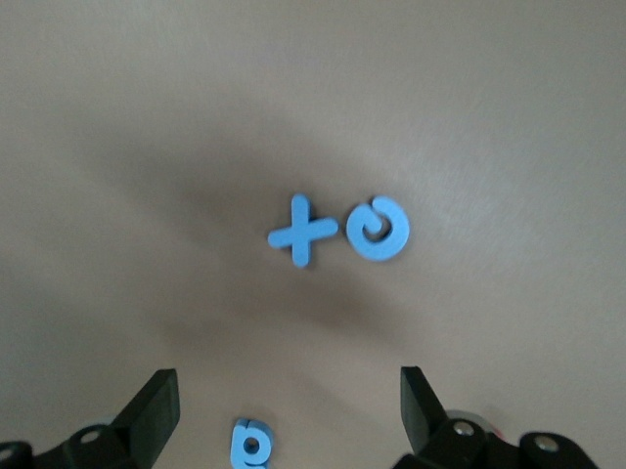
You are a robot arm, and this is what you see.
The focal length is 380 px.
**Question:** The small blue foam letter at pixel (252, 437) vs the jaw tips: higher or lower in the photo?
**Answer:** In the photo, the small blue foam letter at pixel (252, 437) appears lower than the jaw tips.

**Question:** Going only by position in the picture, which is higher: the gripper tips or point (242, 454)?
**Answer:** The gripper tips are higher in the picture.

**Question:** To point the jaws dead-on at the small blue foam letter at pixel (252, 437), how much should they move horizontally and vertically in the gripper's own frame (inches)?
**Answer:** You'd move 1.0 inches to the left and 2.7 inches down.

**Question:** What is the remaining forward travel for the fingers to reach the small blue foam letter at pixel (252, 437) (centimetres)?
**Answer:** 5.5 centimetres forward.

